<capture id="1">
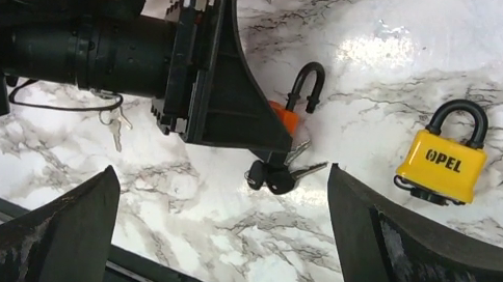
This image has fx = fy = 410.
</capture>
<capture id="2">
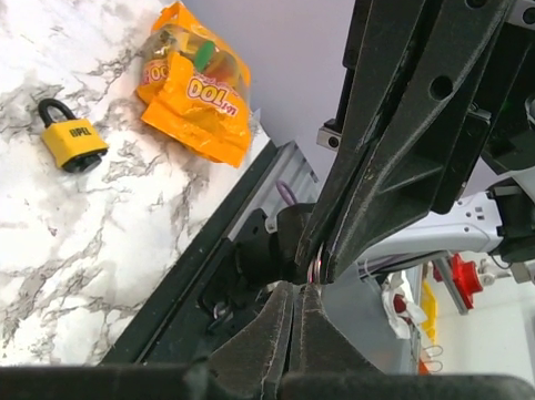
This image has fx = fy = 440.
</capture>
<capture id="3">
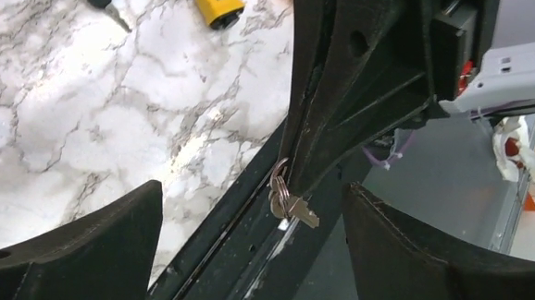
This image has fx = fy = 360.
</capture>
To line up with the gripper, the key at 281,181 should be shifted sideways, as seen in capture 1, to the left.
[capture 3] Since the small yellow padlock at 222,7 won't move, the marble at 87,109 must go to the right in the image to meet it.
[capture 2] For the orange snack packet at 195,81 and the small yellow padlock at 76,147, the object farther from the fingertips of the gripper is the orange snack packet.
